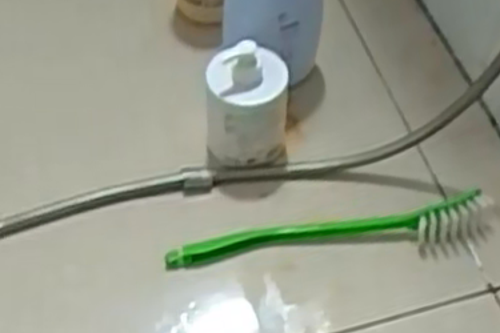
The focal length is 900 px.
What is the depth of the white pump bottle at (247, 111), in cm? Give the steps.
Edge pixels: (247, 39), (248, 168)
Physical size ≈ 13.7 cm
Size in pixels = √((248 - 247)² + (168 - 39)²) = 129 px
Distance = focal length · physical size / size in pixels = 900 · 13.7 / 129 = 95.6 cm
